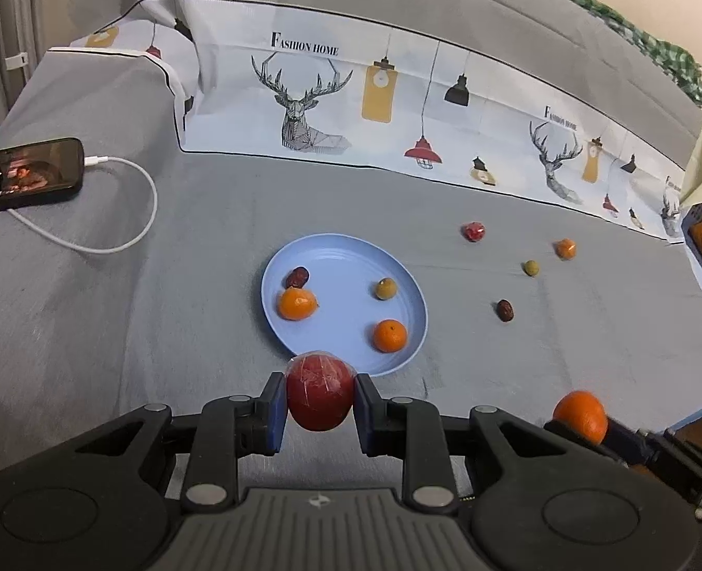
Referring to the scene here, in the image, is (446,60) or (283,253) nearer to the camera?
(283,253)

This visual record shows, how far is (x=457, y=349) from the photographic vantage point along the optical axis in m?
0.476

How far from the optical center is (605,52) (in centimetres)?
66.1

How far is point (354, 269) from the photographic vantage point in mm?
494

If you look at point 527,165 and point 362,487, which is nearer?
point 362,487

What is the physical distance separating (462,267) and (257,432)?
521 mm

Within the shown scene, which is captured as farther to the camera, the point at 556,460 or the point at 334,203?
the point at 334,203

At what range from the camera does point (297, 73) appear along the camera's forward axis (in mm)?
627

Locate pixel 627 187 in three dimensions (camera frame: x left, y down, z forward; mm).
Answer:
(-832, -290, 911)

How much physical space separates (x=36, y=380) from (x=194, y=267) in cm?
26.5

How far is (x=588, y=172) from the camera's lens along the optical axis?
85.8cm

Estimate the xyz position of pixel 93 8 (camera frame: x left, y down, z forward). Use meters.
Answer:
(0.476, -0.535, 0.463)

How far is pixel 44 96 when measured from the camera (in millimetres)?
309

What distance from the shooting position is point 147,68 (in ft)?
1.316

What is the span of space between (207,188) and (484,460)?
53.5 centimetres

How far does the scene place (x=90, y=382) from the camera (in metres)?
0.244

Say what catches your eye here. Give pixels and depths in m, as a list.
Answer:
- red wrapped fruit [319,392]: 0.131 m

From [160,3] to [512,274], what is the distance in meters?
0.771
